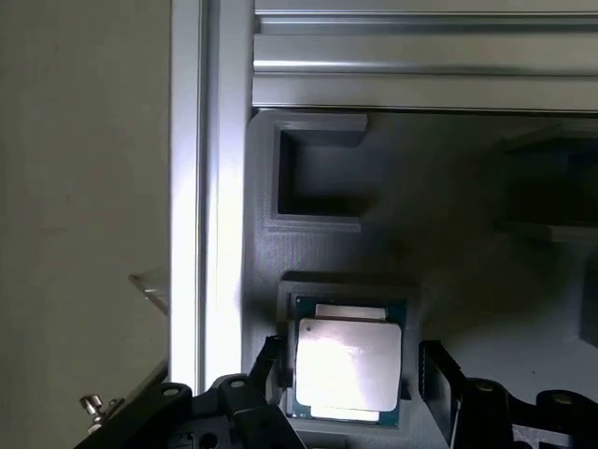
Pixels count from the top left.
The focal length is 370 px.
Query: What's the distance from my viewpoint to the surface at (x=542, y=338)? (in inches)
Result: 6.0 inches
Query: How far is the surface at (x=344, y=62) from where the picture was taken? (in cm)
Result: 15.6 centimetres
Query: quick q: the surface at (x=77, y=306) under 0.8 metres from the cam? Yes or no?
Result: no
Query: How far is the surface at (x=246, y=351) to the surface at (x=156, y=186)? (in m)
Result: 0.950 metres
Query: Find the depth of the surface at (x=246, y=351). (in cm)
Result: 16.3 centimetres
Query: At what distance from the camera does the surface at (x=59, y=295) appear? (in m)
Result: 1.066 metres
